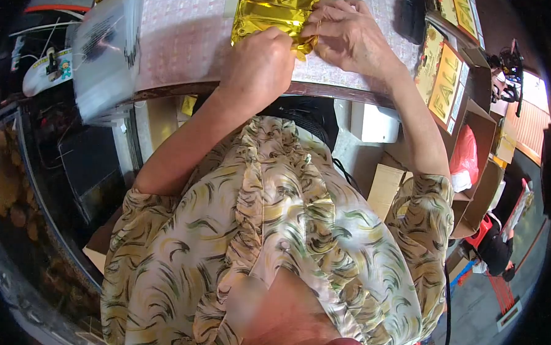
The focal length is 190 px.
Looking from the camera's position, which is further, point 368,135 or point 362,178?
point 362,178

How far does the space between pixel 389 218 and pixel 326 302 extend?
0.188m

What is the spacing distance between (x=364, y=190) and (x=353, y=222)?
1.140 meters

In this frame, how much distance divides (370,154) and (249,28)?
3.453ft

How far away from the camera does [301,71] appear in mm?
271

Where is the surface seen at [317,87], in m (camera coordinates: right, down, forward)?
(0.068, -0.135, 0.277)

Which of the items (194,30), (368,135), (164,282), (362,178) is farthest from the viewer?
(362,178)

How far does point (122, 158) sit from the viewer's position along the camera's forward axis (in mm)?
916

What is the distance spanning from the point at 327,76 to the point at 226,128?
18.4cm

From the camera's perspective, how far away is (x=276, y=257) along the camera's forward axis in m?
0.163

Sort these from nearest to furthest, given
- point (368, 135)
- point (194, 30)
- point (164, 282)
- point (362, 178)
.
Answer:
point (164, 282)
point (194, 30)
point (368, 135)
point (362, 178)

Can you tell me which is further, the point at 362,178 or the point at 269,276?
the point at 362,178

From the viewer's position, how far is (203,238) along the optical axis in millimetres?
149

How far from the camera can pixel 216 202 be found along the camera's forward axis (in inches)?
6.59

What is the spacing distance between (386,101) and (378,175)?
0.762m

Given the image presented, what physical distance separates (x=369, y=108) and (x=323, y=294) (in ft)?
2.926

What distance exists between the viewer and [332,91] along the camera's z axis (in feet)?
0.907

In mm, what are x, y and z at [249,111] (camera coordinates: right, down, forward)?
(-30, -71, 211)

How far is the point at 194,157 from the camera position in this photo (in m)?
0.224

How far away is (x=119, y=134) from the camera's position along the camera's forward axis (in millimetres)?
861

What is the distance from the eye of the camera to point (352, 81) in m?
0.272

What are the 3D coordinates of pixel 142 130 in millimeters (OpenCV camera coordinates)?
(-867, -276, 1000)
